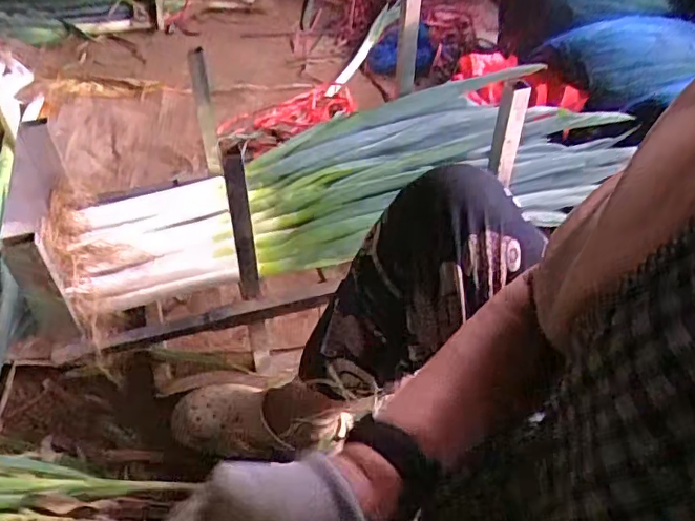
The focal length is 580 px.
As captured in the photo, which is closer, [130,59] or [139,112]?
[139,112]

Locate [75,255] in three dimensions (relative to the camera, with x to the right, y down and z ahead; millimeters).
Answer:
(-387, -7, 829)

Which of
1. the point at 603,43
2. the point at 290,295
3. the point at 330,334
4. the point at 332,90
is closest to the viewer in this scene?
the point at 330,334

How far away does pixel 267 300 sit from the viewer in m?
0.81

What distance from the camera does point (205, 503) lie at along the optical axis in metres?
0.31

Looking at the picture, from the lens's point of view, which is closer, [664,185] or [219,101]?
[664,185]

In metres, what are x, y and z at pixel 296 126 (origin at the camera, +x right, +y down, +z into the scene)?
(-0.128, -0.337, 1.470)

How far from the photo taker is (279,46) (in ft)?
5.84

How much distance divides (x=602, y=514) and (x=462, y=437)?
0.422 ft

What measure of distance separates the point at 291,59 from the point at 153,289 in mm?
1090

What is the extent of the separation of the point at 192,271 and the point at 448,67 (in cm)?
117.1

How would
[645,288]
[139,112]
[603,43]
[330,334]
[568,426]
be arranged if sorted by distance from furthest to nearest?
[139,112] > [603,43] > [330,334] > [568,426] > [645,288]

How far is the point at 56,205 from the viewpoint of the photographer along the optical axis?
2.894ft

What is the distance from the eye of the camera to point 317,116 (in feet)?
4.97

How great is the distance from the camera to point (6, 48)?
1.43m

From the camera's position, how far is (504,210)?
58.9 cm

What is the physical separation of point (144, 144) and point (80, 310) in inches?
31.28

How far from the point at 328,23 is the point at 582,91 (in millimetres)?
898

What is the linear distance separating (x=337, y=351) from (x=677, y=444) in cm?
51.5

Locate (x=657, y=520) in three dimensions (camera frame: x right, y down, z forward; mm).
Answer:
(128, 107, 240)

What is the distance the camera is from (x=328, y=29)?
71.07 inches

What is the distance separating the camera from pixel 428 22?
169.0 centimetres

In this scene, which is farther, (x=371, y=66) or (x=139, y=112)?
(x=371, y=66)
